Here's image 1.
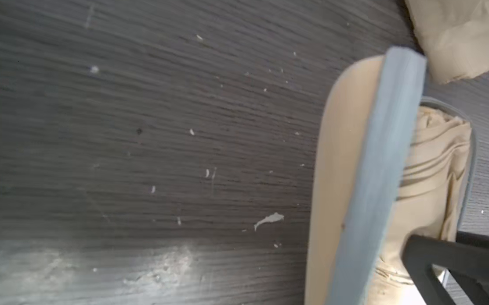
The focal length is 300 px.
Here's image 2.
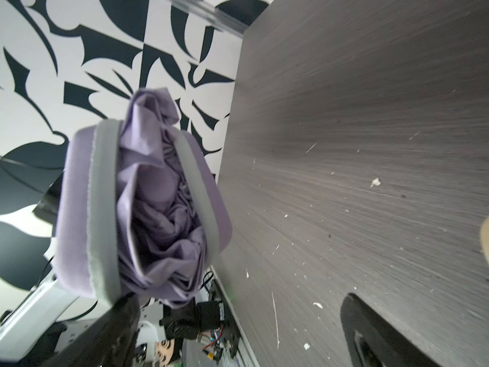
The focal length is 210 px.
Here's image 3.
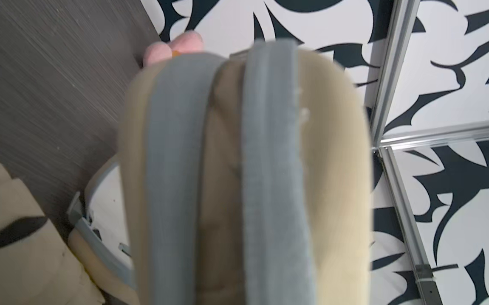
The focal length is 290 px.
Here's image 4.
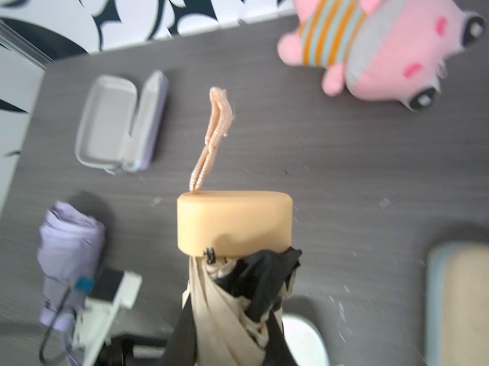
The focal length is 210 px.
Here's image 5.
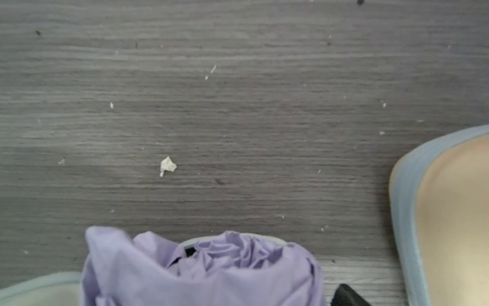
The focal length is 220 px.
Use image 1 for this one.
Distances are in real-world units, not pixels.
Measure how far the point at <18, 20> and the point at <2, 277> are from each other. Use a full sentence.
The real-world distance between the point at <18, 20> and the point at <2, 277> is approximately 0.076 meters.

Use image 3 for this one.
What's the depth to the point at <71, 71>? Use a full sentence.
The scene depth at the point at <71, 71> is 0.275 meters.

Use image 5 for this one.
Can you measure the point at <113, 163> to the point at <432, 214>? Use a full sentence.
distance from the point at <113, 163> to the point at <432, 214> is roughly 0.151 meters

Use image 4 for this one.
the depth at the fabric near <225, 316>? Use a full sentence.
The fabric near <225, 316> appears at a camera distance of 0.064 meters.

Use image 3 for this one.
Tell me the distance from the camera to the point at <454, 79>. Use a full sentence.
The camera sees the point at <454, 79> at a depth of 0.640 meters.

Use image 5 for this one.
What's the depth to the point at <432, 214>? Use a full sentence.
Seen from the camera, the point at <432, 214> lies at a depth of 0.086 meters.

